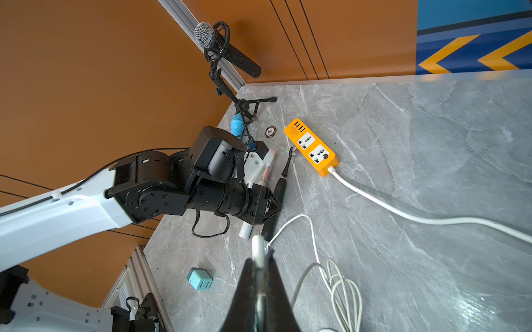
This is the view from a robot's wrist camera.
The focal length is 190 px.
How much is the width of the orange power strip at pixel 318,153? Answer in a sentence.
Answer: The orange power strip at pixel 318,153 is approximately 0.049m in width.
